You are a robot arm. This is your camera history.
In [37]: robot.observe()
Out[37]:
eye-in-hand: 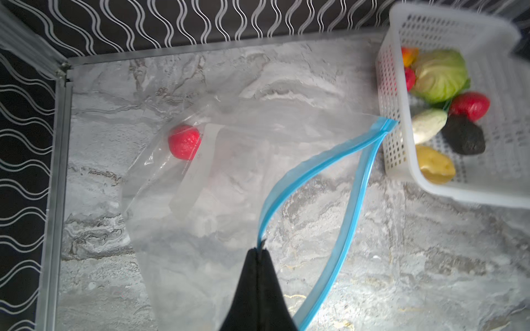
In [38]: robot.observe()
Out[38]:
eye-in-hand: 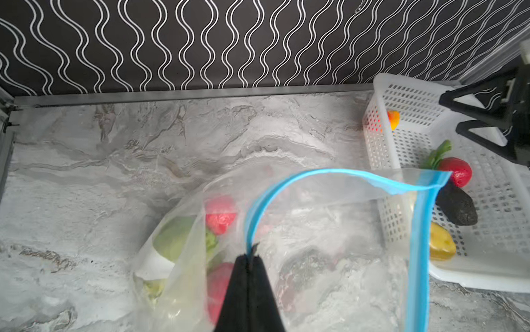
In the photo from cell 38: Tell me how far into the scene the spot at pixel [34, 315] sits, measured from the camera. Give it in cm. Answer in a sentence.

Looking through the camera, the spot at pixel [34, 315] is about 28.5cm away.

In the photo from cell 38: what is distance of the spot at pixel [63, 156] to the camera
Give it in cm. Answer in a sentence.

Relative to the camera, the spot at pixel [63, 156] sits at a depth of 35.0cm.

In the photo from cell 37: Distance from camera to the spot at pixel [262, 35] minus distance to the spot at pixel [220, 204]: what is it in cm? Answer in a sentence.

Along the optical axis, the spot at pixel [262, 35] lies beyond the spot at pixel [220, 204] by 13.2cm.

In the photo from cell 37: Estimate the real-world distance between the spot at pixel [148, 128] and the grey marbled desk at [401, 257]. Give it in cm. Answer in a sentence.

Between the spot at pixel [148, 128] and the grey marbled desk at [401, 257], the distance is 52.9cm.

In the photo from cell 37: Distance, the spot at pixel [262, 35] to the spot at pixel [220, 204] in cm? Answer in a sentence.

The spot at pixel [220, 204] lies at a distance from the spot at pixel [262, 35] of about 39.8cm.

